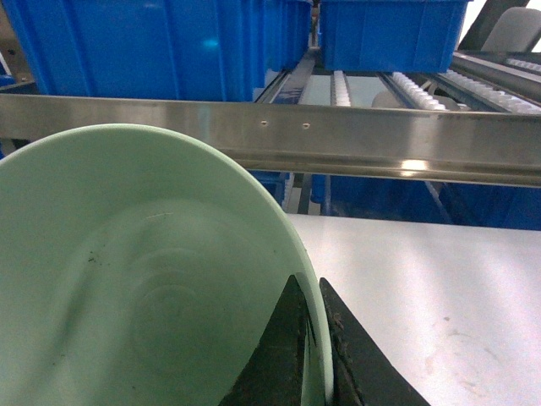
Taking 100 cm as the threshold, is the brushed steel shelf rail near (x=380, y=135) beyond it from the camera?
No

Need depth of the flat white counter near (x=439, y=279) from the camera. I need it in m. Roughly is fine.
Estimated at 0.45 m.

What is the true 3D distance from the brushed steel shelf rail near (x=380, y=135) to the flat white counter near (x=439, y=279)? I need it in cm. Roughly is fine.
The distance is about 21 cm.

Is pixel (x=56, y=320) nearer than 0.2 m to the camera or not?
Yes

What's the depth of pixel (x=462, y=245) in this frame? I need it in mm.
About 506 mm.

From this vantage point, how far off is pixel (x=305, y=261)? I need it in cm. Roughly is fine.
Roughly 8 cm from the viewpoint.

